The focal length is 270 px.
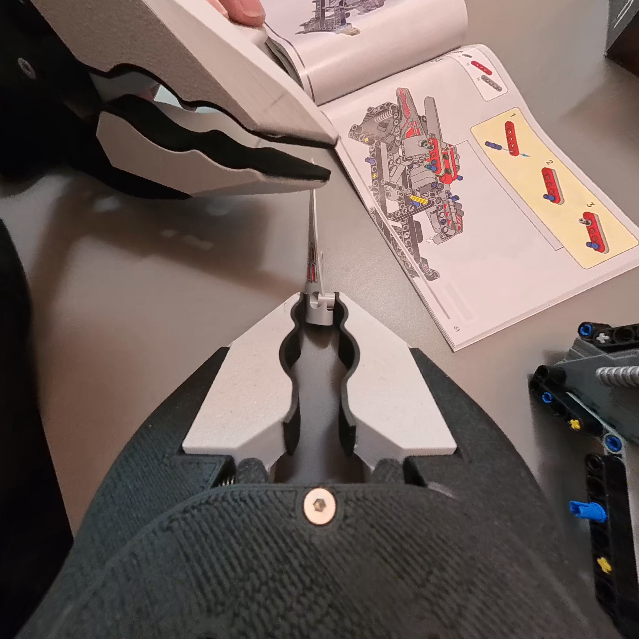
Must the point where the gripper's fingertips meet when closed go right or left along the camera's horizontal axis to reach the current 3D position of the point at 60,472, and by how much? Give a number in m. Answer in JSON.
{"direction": "left", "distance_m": 0.137}

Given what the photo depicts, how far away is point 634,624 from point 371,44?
1.019 feet

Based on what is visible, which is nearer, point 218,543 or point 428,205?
point 218,543

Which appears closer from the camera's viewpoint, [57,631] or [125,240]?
[57,631]

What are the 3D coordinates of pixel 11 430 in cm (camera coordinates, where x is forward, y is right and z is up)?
(13.8, -15.8, -5.7)

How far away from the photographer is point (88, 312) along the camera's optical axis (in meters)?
0.167

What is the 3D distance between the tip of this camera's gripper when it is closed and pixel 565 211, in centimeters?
15.4

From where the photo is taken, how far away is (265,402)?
7.4 centimetres

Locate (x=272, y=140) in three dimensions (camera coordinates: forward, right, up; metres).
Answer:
(0.092, -0.016, 0.062)

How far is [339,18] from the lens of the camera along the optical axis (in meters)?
0.200

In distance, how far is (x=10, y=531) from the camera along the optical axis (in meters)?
0.127

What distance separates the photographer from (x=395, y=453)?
0.208 feet

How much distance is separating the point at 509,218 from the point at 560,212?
30 millimetres

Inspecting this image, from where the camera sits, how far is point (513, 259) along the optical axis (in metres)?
0.153

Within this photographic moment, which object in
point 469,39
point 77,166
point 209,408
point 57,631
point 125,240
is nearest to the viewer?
point 57,631

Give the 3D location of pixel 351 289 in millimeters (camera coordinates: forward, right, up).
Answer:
(158, 19, 18)

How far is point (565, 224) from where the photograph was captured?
15.7cm

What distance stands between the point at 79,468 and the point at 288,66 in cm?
29.0

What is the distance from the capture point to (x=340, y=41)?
0.184 m

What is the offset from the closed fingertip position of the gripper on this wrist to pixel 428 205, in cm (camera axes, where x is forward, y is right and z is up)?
(1.5, 6.8, 5.7)

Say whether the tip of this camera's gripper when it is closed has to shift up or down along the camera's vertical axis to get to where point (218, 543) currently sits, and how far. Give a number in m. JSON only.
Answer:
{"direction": "down", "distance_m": 0.052}

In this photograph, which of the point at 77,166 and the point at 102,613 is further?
the point at 77,166

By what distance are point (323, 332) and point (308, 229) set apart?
0.223ft

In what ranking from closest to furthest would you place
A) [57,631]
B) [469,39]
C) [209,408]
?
[57,631], [209,408], [469,39]

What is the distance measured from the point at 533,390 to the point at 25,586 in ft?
0.843

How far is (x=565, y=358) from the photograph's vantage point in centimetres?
12.6

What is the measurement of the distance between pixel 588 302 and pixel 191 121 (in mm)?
263
